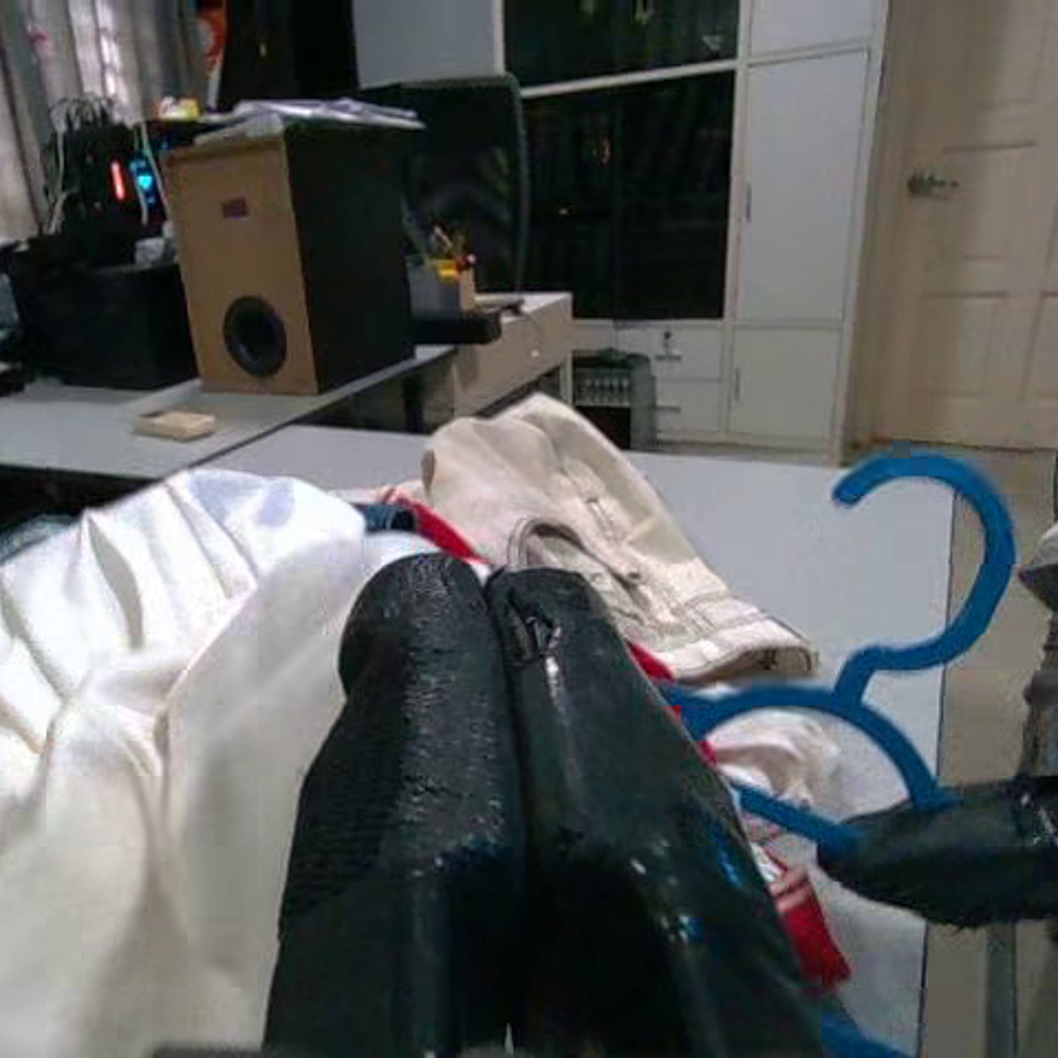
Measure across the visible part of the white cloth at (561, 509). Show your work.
True span ≈ 24.7 cm
Edges: (453, 421), (762, 673)
Apparent span = √((762 - 453)² + (673 - 421)²) = 399 px
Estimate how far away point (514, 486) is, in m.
0.552
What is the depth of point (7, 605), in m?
0.351
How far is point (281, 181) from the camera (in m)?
1.103
